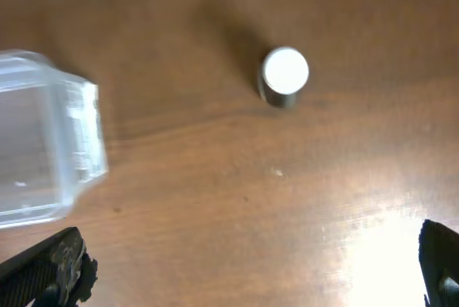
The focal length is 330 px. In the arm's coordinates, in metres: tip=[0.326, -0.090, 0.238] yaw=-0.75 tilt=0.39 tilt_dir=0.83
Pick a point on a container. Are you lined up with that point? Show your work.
Container: at (14, 157)
Spot straight below the gripper: (240, 150)
Offset right in the image ≈ -0.247 m
Offset up in the image ≈ -0.010 m
Image right, in the arm's axes = (cos(yaw), sin(yaw)) = (cos(-0.75), sin(-0.75)) = (0.732, -0.682)
Image up, in the arm's axes = (-sin(yaw), cos(yaw)) = (0.682, 0.732)
Move = offset right · image right + offset up · image up = -0.247 · (0.732, -0.682) + (-0.010) · (0.682, 0.732) = (-0.188, 0.161) m
New position = tip + move = (0.326, -0.090) + (-0.188, 0.161) = (0.138, 0.071) m
Length of the move = √((-0.188)² + 0.161²) = 0.248 m
Lined up (within 0.02 m)? 0.248 ≥ 0.02, so no
